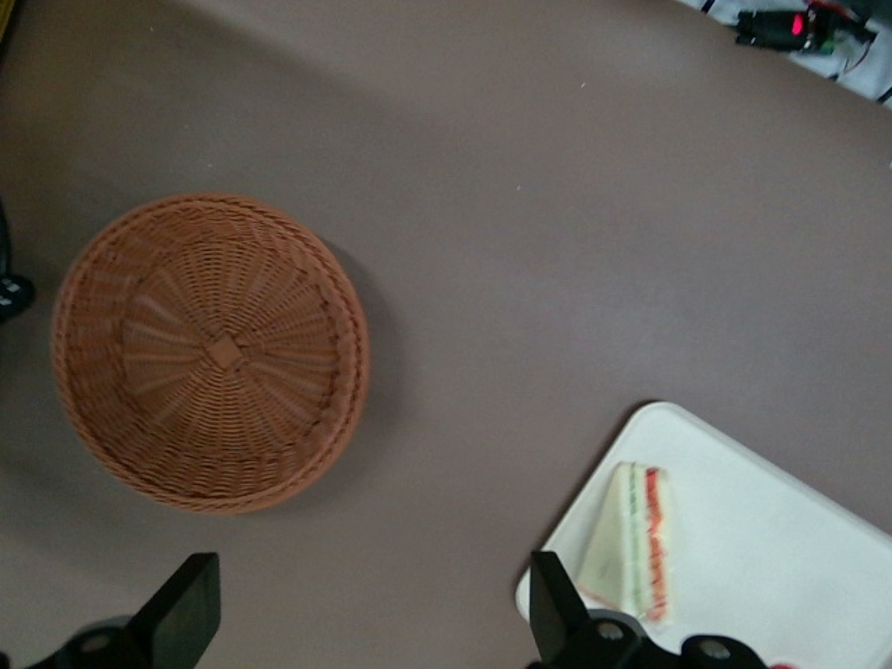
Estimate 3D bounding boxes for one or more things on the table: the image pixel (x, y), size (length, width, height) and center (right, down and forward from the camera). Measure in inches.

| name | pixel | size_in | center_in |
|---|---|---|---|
| brown wicker basket | [211, 351] | [11.0, 10.9, 2.2] | [-8.3, 0.7, 20.1] |

